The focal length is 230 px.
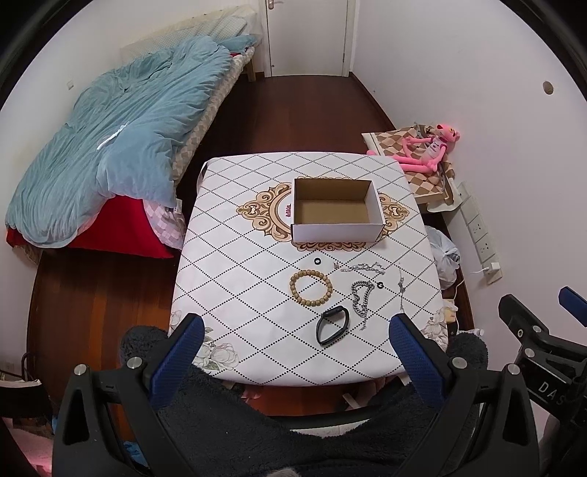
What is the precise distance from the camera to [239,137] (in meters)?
1.378

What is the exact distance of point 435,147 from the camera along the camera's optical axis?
2.587 feet

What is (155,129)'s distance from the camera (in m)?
0.493

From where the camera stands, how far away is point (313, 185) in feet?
1.579

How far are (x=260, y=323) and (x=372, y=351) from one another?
212 mm

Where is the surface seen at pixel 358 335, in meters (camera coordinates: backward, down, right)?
(-0.380, 0.158, 0.116)

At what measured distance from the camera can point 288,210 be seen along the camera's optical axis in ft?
1.676

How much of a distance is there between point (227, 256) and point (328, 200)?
26.3 cm

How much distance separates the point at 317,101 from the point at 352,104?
0.306 metres

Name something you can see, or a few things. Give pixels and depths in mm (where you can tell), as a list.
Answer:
- thin silver chain (363, 267)
- wooden bead bracelet (311, 288)
- black band (332, 325)
- blue duvet (121, 147): 436 mm
- thin necklace (401, 286)
- thick silver chain (361, 298)

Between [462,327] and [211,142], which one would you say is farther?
[211,142]

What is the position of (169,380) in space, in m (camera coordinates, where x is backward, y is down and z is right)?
(-0.067, 0.052, -0.049)

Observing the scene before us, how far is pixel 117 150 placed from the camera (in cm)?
43.0

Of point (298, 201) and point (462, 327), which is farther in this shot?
point (462, 327)

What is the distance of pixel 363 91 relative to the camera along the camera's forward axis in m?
1.710

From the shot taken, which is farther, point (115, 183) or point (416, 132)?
point (416, 132)

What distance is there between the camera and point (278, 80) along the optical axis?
1.908 meters

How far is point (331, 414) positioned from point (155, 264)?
3.198 feet
